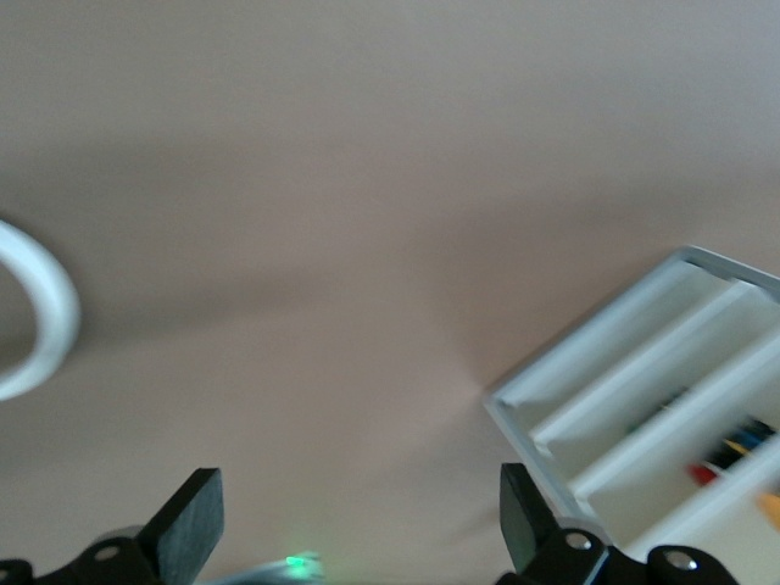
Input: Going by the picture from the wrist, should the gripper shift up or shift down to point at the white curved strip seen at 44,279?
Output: Up
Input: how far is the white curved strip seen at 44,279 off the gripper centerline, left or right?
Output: Left by 0.255 meters
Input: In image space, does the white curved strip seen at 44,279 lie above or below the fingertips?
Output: Above
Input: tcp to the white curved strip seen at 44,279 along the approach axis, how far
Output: 0.196 meters
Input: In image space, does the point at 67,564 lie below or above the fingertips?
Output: Below
